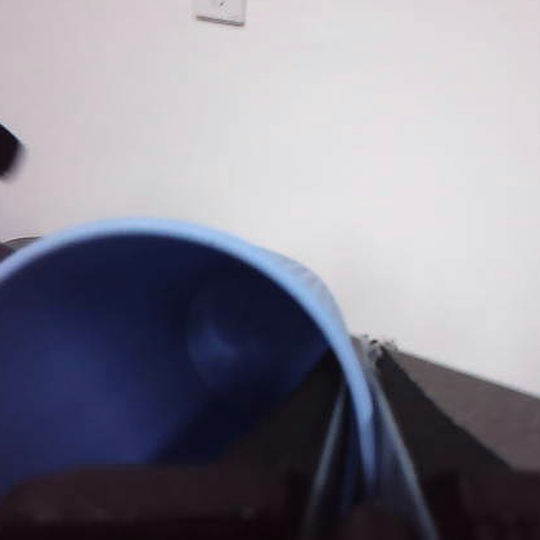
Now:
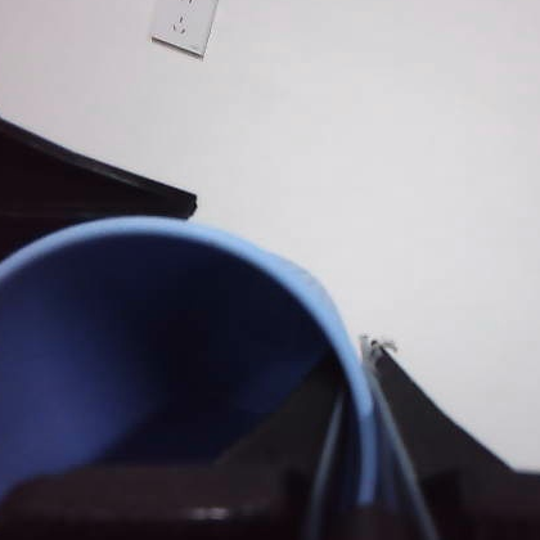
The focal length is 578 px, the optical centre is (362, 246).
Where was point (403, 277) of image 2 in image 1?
[462, 202]
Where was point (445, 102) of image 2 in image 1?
[478, 22]
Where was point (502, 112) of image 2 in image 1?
[537, 22]
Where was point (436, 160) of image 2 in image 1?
[478, 82]
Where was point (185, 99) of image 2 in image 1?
[236, 68]
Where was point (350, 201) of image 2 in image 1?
[401, 137]
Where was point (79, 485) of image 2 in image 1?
on the gripper
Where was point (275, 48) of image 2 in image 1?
[307, 2]
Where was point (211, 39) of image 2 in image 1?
[248, 5]
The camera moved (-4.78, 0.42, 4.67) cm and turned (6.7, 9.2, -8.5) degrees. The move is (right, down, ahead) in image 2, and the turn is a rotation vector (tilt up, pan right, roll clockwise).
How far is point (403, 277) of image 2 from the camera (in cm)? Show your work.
Match in image 1: (462, 202)
Lens distortion: small
Without the rotation = (462, 202) rotated by (-6.7, -9.2, 8.5) degrees = (369, 278)
Parallax in x = 369 - 403 = -34 px
Pixels from centre = 369 - 362 = 7 px
Depth = (focal length * move right - pixels from centre * move ahead) / parallax = (578 * (-4.78) - 7 * 4.67) / (-34) = (-2762.84 - 32.69) / (-34) = -2795.53 / (-34) = 82.2 cm
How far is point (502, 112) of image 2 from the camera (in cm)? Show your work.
Match in image 1: (537, 22)
Lens distortion: small
Without the rotation = (537, 22) rotated by (-6.7, -9.2, 8.5) degrees = (459, 123)
Parallax in x = 459 - 502 = -43 px
Pixels from centre = 459 - 362 = 97 px
Depth = (focal length * move right - pixels from centre * move ahead) / parallax = (578 * (-4.78) - 97 * 4.67) / (-43) = (-2762.84 - 452.99) / (-43) = -3215.83 / (-43) = 74.8 cm
